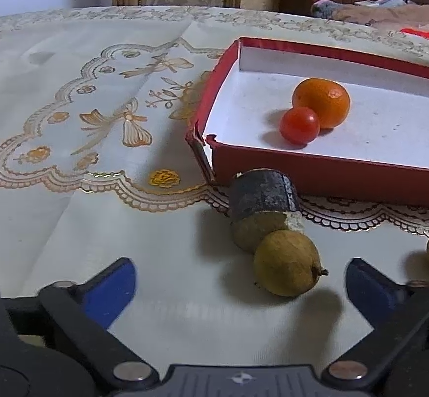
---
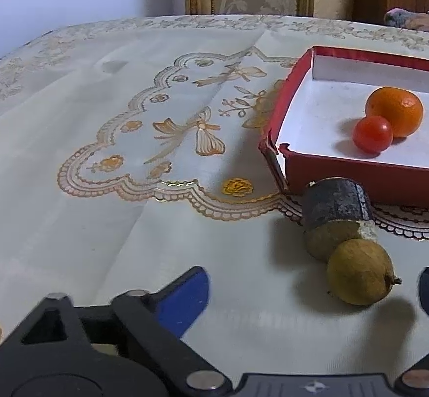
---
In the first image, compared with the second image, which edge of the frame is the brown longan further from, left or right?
right
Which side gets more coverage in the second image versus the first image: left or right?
left
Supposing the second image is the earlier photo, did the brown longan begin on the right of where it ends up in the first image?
yes
